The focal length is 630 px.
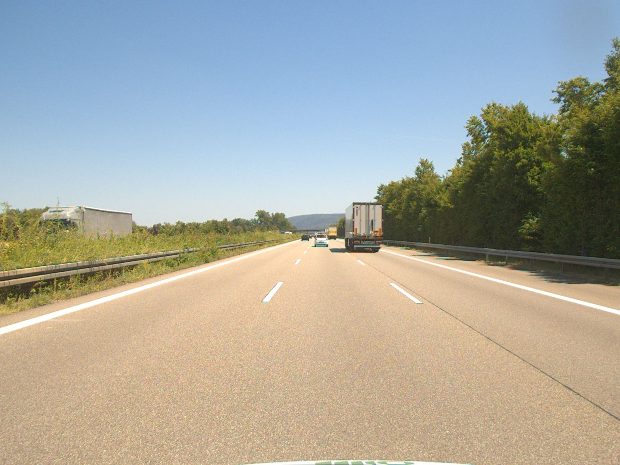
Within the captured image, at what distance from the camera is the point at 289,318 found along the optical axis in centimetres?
1131

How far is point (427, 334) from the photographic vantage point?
31.4 feet

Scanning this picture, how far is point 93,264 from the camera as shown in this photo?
17.6 meters

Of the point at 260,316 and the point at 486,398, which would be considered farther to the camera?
the point at 260,316

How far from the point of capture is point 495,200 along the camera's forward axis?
43561 mm

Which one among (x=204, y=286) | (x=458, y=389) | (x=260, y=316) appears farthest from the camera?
(x=204, y=286)

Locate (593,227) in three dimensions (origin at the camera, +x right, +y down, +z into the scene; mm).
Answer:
(12975, -223, 28236)

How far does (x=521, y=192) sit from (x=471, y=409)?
3437 centimetres

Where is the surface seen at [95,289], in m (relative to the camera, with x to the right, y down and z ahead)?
(-5.49, 1.39, 16.29)

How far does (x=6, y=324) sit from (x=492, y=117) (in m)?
40.2

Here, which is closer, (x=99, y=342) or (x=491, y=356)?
(x=491, y=356)

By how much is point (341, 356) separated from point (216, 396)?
2.32 meters

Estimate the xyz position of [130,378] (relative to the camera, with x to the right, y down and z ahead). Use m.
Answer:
(-1.86, 1.45, 6.57)

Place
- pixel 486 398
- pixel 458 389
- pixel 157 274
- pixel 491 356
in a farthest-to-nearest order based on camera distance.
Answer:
pixel 157 274 → pixel 491 356 → pixel 458 389 → pixel 486 398

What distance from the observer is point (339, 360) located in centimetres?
756

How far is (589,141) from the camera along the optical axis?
2790 cm

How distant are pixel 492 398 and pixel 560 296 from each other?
35.3ft

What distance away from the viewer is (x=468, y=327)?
10277mm

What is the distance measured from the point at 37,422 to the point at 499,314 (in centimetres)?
900

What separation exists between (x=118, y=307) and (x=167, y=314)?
1577 mm

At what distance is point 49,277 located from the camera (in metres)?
14.8

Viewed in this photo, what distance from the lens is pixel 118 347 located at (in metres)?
8.47

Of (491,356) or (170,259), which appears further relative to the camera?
(170,259)
